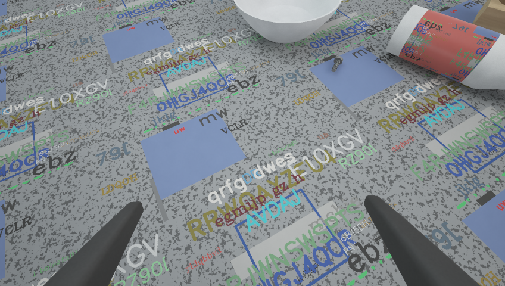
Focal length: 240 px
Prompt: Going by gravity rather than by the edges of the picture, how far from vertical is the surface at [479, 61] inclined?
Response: 27 deg

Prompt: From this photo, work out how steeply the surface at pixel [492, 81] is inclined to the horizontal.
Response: 86 deg

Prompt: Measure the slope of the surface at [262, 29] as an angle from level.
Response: 58 deg

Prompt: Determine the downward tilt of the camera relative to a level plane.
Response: 58 deg

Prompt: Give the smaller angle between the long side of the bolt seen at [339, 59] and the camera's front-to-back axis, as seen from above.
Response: 30 deg

